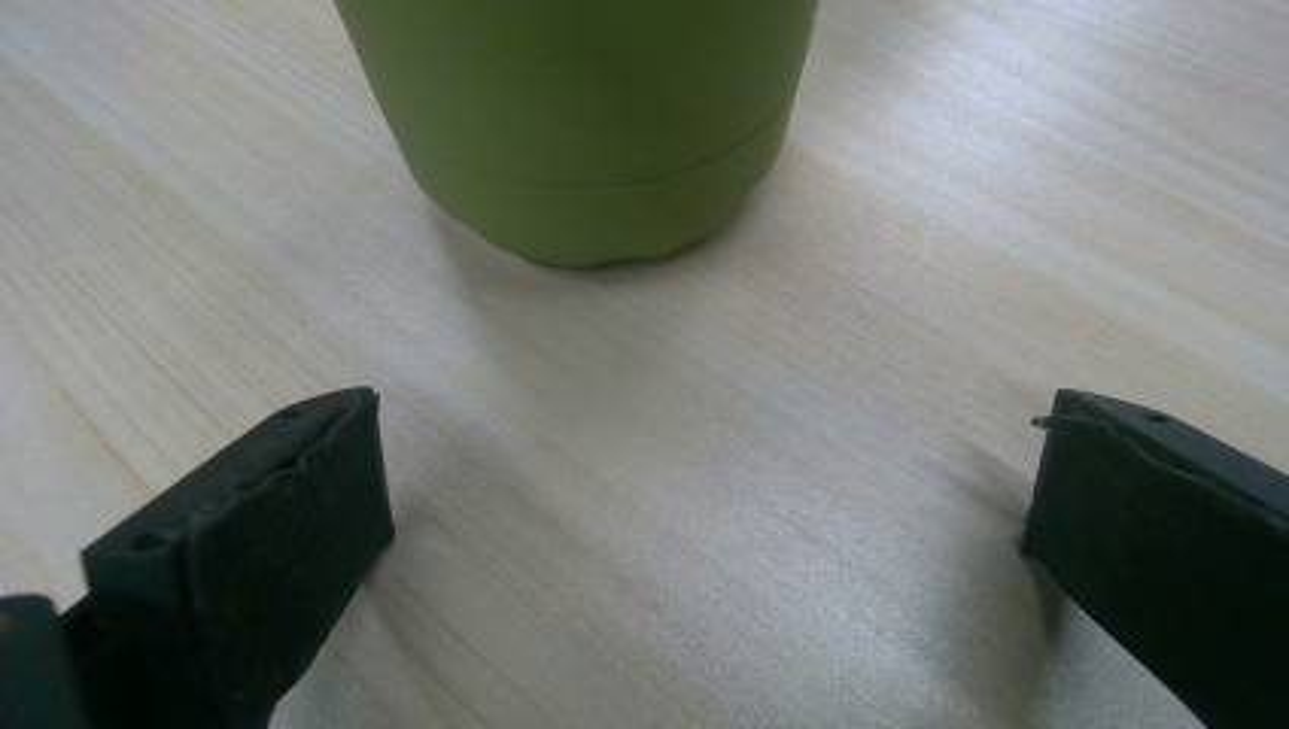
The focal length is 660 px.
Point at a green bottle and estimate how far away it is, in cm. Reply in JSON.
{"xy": [588, 113], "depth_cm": 8.0}
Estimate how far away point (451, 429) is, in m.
0.105
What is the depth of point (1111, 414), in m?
0.072
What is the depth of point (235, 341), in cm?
11.2
